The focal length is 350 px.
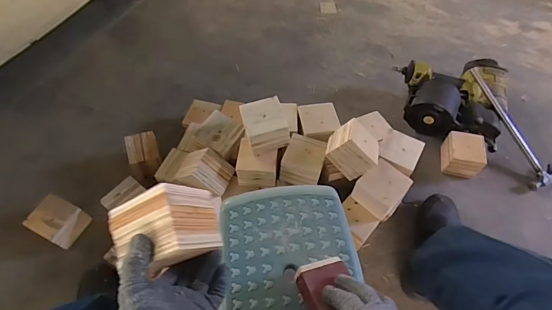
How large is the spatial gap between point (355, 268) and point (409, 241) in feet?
1.186

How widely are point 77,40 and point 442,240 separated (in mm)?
1401

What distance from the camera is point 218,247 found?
46.6 centimetres

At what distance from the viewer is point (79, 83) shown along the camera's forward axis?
1233mm

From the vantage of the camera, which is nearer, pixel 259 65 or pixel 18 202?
pixel 18 202

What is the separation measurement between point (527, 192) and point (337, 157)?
0.563 meters

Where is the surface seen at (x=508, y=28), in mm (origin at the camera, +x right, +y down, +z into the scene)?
(881, -478, 1317)

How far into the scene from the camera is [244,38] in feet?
4.347

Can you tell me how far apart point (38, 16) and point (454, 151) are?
1.554 metres

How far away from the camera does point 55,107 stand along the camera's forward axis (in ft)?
3.844

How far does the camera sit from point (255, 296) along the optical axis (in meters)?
0.527

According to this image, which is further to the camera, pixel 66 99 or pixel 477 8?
pixel 477 8

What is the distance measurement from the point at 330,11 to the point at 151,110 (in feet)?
2.645

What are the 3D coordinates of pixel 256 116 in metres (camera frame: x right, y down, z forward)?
(-0.044, -0.090, 0.801)

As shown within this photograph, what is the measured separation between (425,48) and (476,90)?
0.986 ft

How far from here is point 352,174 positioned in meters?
0.816

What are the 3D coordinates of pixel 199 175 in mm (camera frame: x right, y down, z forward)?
(-178, 48, 807)

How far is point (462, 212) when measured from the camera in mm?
896

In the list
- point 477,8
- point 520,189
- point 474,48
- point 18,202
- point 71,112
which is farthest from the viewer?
point 477,8

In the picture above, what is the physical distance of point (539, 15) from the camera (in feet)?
4.497

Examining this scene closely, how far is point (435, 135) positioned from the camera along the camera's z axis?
40.10 inches

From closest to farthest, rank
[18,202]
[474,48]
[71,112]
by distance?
1. [18,202]
2. [71,112]
3. [474,48]
